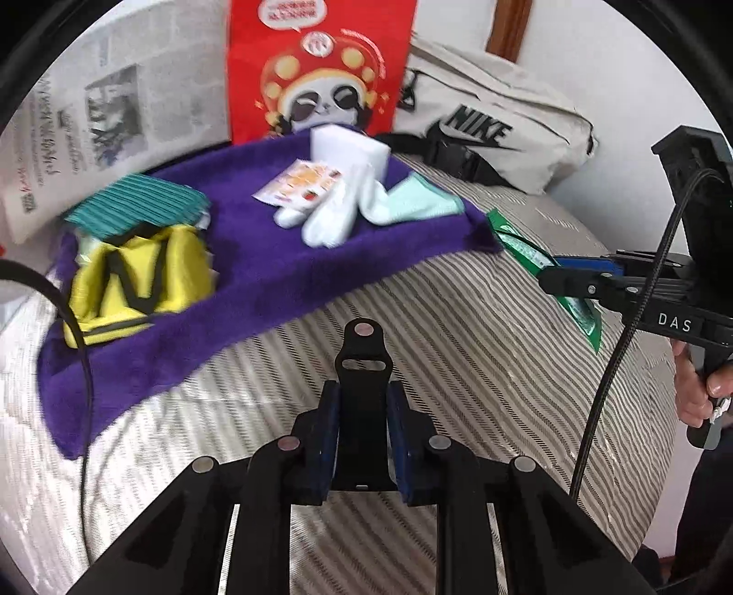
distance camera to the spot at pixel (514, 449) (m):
0.14
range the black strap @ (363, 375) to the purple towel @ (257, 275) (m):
0.08
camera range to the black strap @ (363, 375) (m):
0.13
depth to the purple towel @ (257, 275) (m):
0.14
